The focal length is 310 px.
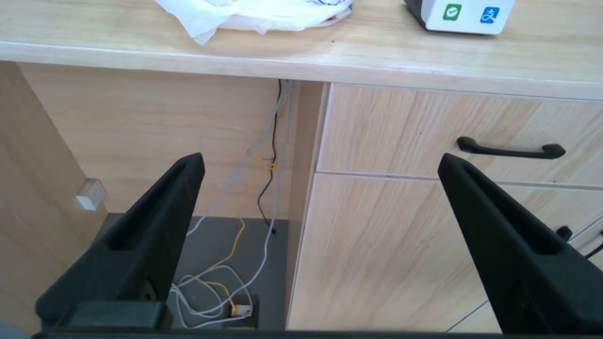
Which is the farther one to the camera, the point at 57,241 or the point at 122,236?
the point at 57,241

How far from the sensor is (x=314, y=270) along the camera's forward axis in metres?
0.61

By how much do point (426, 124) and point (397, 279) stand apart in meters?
0.41

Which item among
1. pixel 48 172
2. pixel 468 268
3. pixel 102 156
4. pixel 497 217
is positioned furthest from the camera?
pixel 102 156

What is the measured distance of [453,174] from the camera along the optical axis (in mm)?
122

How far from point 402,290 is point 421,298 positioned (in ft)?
0.21

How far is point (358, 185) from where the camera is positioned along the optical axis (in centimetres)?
44.5

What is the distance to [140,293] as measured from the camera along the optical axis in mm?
77

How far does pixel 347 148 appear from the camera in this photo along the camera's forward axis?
385mm

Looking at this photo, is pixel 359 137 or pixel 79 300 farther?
pixel 359 137

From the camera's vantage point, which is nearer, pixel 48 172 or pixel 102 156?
pixel 48 172

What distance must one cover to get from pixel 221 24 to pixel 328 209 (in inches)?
11.90

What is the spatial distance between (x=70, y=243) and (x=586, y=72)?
4.453ft

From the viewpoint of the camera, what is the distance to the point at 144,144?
3.342ft

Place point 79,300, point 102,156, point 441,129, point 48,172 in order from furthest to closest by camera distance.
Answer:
point 102,156 → point 48,172 → point 441,129 → point 79,300

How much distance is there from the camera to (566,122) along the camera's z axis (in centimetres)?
35.8

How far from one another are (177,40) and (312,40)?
0.449 feet

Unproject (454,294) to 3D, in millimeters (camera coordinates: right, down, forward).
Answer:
(353, 270, 710)

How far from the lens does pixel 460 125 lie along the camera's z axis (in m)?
0.36

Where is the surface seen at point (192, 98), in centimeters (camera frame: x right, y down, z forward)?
(-31.0, -22.4, 88.7)

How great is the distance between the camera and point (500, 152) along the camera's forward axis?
0.37 m

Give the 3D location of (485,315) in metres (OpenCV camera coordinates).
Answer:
(0.470, 0.354, 0.786)

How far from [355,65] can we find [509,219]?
0.773ft
